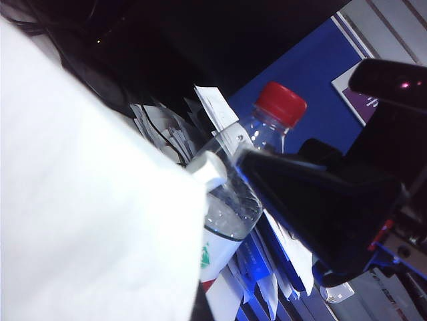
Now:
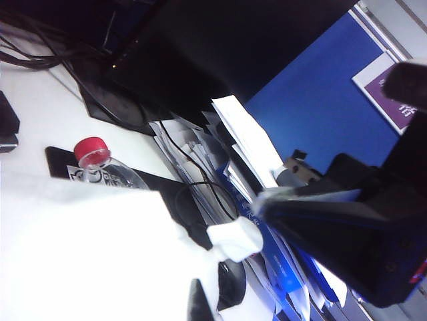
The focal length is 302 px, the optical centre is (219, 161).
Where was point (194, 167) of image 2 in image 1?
[172, 151]
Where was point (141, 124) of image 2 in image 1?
[122, 104]
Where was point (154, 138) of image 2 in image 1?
[134, 120]
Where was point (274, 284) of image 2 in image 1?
[244, 273]
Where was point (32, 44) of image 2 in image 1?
[16, 10]
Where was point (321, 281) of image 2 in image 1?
[289, 269]
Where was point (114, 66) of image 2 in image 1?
[98, 41]
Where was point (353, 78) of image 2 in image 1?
[332, 82]
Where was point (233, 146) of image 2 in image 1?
[212, 132]
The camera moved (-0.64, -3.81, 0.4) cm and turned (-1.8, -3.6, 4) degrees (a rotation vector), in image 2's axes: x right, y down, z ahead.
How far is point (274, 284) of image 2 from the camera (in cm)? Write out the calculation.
Match in image 1: (244, 273)
Lens distortion: small
Without the rotation = (244, 273) rotated by (1.8, 3.6, -4) degrees = (270, 261)
Parallax in y = 261 - 284 = -23 px
Pixels from centre = 261 - 161 = 100 px
Depth = (focal length · move down - pixels from centre · move ahead) / parallax = (302 · (-3.81) - 100 · 0.4) / (-23) = (-1150.62 - 40) / (-23) = -1190.62 / (-23) = 51.8 cm
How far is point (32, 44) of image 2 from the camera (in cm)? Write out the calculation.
Match in image 1: (16, 10)
Lens distortion: small
Without the rotation = (16, 10) rotated by (1.8, 3.6, -4) degrees = (30, 18)
Parallax in y = 18 - 44 = -26 px
Pixels from centre = 18 - 161 = -143 px
Depth = (focal length · move down - pixels from centre · move ahead) / parallax = (302 · (-3.81) - (-143) · 0.4) / (-26) = (-1150.62 - (-57.2)) / (-26) = -1093.42 / (-26) = 42.1 cm
